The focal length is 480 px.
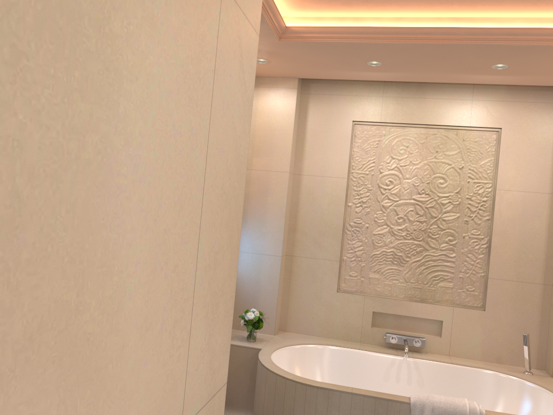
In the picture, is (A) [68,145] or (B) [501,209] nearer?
(A) [68,145]

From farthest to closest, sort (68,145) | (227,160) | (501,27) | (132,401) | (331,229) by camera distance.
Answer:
(331,229), (501,27), (227,160), (132,401), (68,145)

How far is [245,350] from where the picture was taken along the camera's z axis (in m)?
3.28

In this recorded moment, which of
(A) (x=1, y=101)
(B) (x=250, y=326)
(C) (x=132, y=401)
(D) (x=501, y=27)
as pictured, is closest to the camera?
(A) (x=1, y=101)

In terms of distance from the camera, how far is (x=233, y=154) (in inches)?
31.1

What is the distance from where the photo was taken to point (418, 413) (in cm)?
249

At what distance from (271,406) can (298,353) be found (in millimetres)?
677

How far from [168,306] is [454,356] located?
11.0 ft

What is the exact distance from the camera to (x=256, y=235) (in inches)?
145

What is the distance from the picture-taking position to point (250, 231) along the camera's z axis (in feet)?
12.1

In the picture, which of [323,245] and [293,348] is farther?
[323,245]

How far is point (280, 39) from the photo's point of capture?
9.44 ft

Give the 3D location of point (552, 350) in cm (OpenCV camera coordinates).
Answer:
(188, 97, 325)

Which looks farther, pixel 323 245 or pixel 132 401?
pixel 323 245

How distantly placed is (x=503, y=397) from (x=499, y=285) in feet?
2.46

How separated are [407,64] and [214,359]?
2.75 meters

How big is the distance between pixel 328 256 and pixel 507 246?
1283mm

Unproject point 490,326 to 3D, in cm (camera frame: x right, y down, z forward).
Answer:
(154, 85, 344)

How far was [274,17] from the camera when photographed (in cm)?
263

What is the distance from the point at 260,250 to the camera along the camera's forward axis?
3.67 metres

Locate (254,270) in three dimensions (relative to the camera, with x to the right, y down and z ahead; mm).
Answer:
(-172, 487, 3673)

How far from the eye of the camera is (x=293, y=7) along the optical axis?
274 centimetres

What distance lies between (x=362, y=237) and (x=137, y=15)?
3.33 meters
